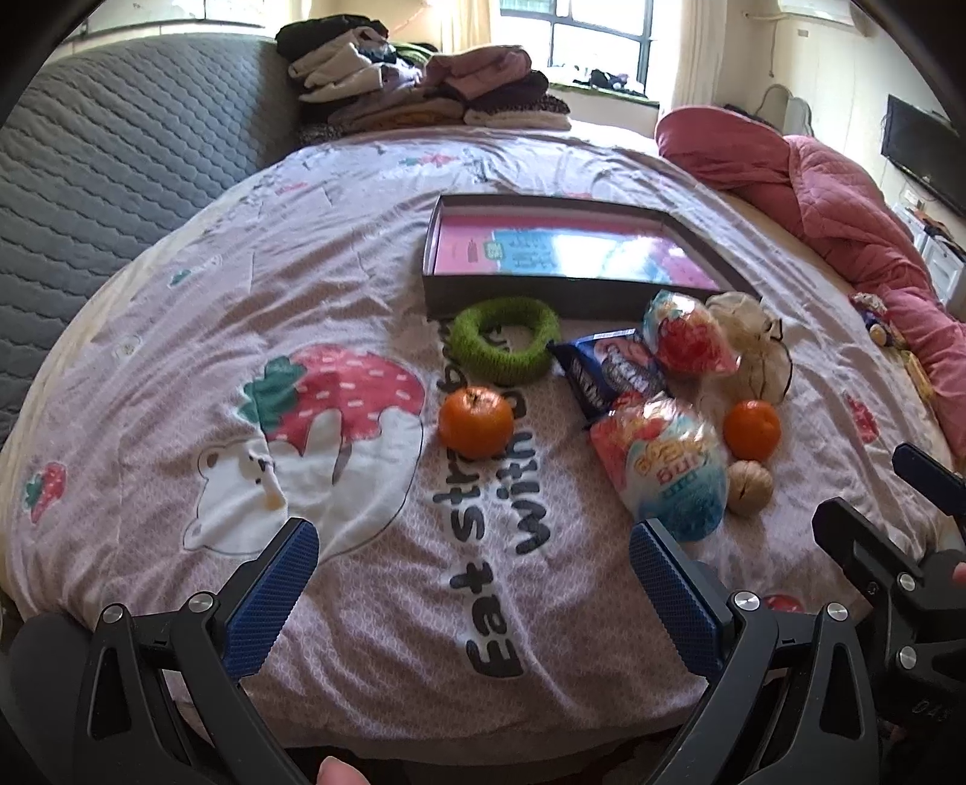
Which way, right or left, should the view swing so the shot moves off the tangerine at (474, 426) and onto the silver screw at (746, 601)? Right
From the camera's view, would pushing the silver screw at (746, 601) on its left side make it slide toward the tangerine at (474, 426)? No
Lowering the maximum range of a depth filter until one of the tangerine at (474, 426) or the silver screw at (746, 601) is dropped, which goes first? The tangerine
